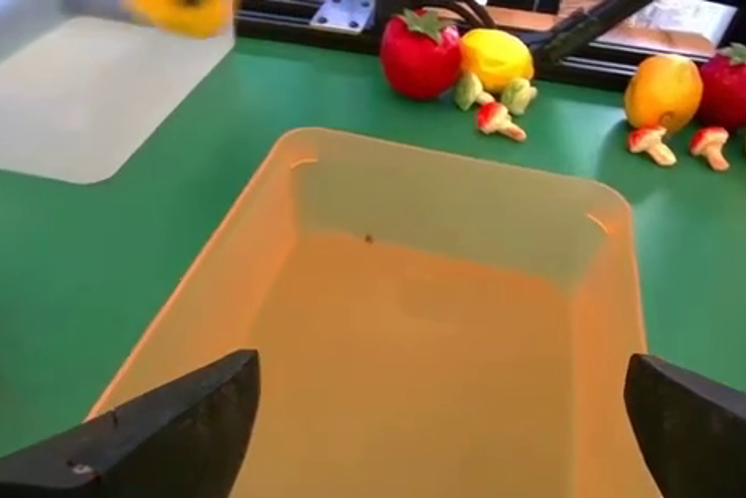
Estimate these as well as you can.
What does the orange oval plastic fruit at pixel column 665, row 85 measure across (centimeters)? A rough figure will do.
6 cm

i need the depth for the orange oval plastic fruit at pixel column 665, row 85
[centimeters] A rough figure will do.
41 cm

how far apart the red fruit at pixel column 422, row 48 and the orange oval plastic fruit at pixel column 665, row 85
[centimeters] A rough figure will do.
20 cm

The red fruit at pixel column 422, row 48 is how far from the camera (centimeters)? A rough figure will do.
41 cm

